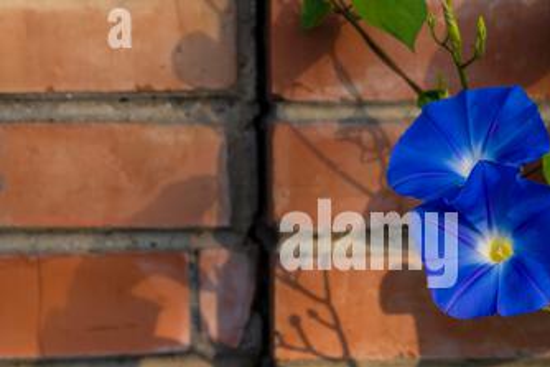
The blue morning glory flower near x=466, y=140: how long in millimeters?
82

